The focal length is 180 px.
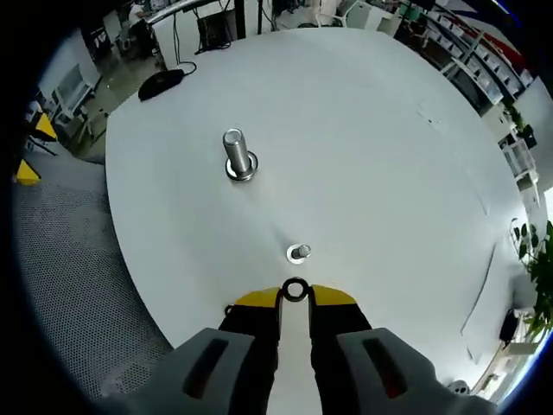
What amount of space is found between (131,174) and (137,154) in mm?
35

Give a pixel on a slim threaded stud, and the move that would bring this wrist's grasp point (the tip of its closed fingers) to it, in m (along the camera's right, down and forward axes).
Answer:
(299, 252), offset (0.002, -0.009, 0.041)

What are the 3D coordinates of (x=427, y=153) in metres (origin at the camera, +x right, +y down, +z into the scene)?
(0.251, -0.091, 0.239)

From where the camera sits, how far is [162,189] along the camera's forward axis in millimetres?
190

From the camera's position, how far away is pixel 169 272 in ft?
0.531

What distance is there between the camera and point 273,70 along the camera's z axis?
0.887 ft

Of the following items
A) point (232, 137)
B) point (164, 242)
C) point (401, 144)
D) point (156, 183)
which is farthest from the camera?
point (401, 144)

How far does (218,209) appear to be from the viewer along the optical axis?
18.8 centimetres

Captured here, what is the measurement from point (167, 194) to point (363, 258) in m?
0.243

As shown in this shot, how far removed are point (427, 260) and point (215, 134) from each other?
1.105ft

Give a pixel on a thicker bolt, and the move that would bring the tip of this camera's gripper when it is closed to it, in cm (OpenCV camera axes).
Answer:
[237, 156], offset (-5.6, -10.0, 3.1)

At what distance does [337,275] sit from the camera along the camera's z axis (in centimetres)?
17.4

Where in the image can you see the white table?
[371, 147]

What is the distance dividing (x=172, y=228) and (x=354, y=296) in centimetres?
21.7

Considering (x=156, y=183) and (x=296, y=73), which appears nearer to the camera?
(x=156, y=183)

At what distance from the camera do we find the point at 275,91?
9.85 inches

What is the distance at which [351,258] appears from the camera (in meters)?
0.181

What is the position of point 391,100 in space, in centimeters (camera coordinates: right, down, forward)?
(21.3, -20.9, 27.3)

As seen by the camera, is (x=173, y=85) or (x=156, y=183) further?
(x=173, y=85)

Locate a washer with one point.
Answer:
(295, 290)

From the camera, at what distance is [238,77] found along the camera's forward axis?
0.853 feet
